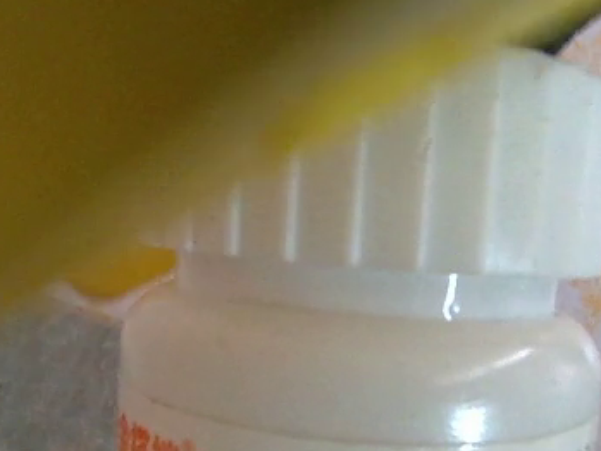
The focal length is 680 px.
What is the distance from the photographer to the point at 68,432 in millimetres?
497

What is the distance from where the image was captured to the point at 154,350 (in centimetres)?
5.6

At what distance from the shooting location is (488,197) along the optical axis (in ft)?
0.167

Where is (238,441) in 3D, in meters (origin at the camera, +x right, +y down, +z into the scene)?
(-0.005, 0.016, 0.050)

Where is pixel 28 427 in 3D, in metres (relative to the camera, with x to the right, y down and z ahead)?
(-0.201, 0.150, 0.494)

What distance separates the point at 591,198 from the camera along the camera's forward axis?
58 mm

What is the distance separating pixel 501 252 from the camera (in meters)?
0.052

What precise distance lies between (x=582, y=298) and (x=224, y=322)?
2.035 feet

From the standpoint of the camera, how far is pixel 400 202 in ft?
0.164

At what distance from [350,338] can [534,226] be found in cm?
1.7

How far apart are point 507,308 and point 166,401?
29mm

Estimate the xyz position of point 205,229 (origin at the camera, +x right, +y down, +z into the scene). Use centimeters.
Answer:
(-0.8, 0.0, 5.5)

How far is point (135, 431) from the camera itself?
57mm

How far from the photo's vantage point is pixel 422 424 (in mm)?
48

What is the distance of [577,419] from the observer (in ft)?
0.183

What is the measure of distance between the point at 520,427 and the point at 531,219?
1.6 centimetres
